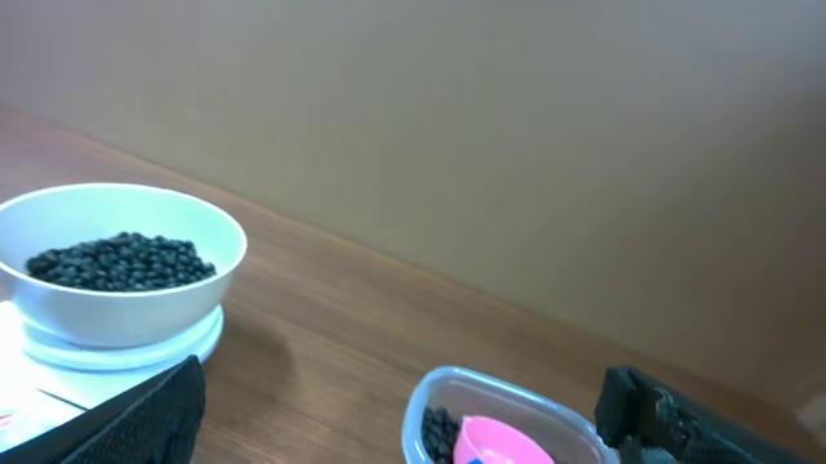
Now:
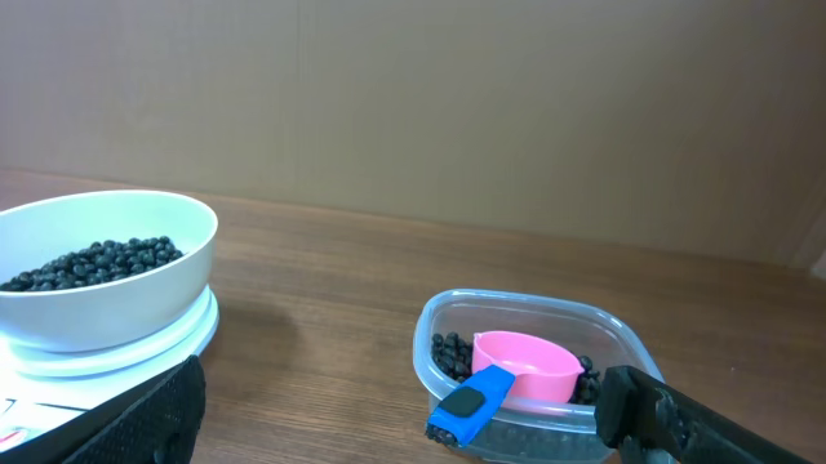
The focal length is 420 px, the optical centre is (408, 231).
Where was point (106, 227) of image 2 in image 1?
[137, 219]
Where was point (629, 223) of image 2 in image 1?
[628, 324]
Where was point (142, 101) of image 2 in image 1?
[195, 94]
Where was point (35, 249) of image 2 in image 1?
[67, 228]
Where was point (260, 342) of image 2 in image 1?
[254, 367]
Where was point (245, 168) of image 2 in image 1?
[275, 180]
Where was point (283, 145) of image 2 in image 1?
[317, 168]
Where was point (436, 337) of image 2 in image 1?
[427, 410]
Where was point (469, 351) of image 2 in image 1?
[453, 430]
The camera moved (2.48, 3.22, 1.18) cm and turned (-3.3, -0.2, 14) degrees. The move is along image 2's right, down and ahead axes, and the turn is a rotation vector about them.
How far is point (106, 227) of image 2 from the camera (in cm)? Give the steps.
Match in image 1: (137, 219)
Lens distortion: small
Without the rotation = (137, 219) rotated by (3.3, 0.2, -14) degrees = (142, 261)
Disparity in x = 142 - 106 = 36 px
Pixels from centre = 142 - 408 = -266 px
Depth = (focal length × move right - pixels from centre × move ahead) / disparity = (420 × 2.48 - (-266) × 1.18) / 36 = (1041.6 - (-313.88)) / 36 = 1355.48 / 36 = 37.7 cm
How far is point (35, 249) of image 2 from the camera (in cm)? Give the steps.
Match in image 1: (67, 228)
Lens distortion: small
Without the rotation = (67, 228) rotated by (3.3, 0.2, -14) degrees = (77, 286)
Disparity in x = 77 - 35 = 42 px
Pixels from centre = 77 - 408 = -331 px
Depth = (focal length × move right - pixels from centre × move ahead) / disparity = (420 × 2.48 - (-331) × 1.18) / 42 = (1041.6 - (-390.58)) / 42 = 1432.18 / 42 = 34.1 cm
